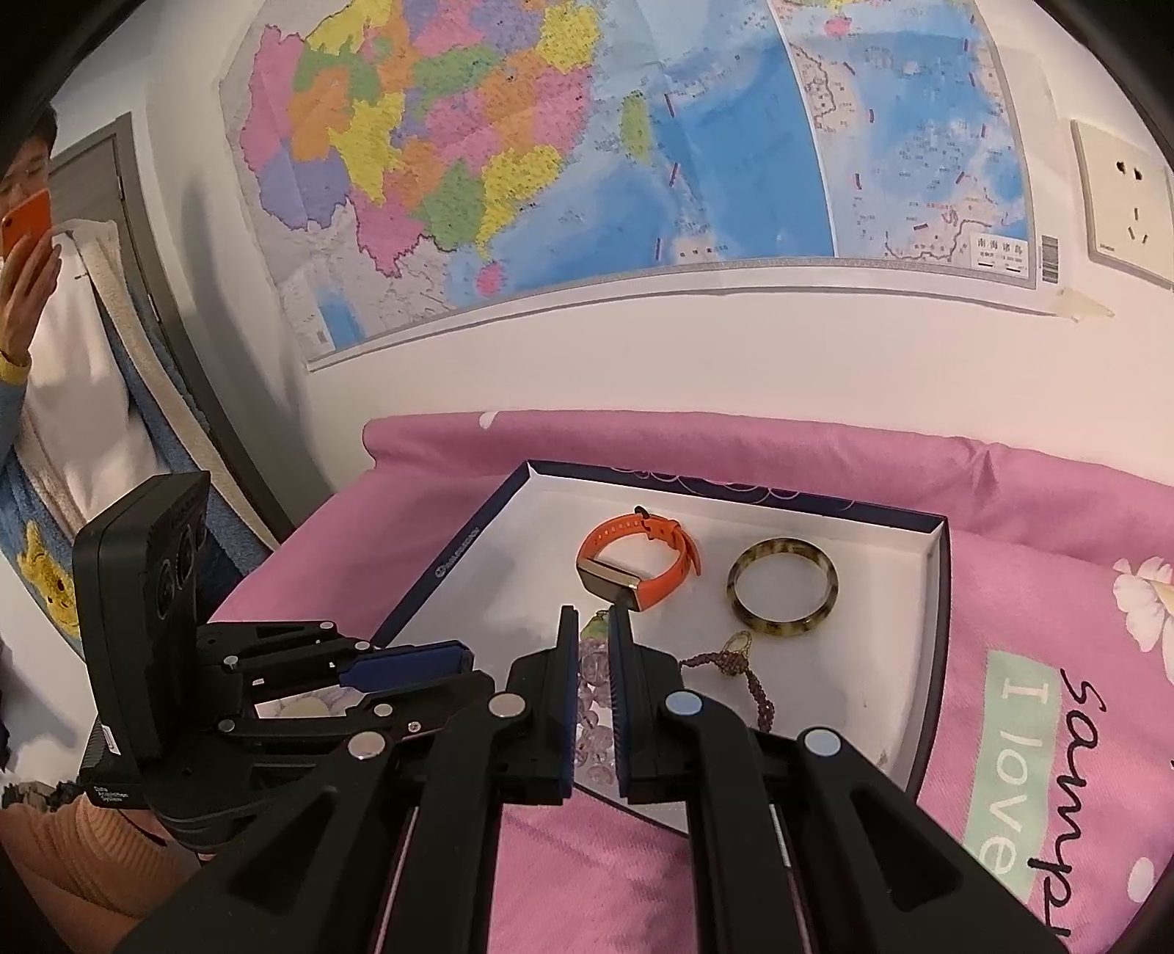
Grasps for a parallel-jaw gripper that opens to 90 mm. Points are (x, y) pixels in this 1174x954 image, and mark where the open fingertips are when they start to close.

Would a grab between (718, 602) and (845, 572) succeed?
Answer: Yes

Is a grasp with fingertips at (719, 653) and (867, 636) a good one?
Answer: No

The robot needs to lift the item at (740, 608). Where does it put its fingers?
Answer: [[710, 587], [856, 588]]

